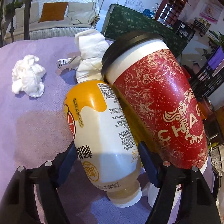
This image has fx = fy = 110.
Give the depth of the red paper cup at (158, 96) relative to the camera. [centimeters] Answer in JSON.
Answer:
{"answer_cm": 7.7}
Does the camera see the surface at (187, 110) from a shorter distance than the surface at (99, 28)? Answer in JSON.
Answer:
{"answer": true}
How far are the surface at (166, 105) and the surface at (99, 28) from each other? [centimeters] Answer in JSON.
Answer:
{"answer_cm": 248.7}
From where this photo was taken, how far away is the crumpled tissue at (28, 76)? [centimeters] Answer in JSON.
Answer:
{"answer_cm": 10.8}
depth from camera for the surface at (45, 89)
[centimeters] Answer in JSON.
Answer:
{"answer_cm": 13.4}
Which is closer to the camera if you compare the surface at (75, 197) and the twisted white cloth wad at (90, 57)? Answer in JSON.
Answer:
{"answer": "surface at (75, 197)"}
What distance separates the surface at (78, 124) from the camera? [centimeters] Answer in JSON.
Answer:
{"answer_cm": 8.5}
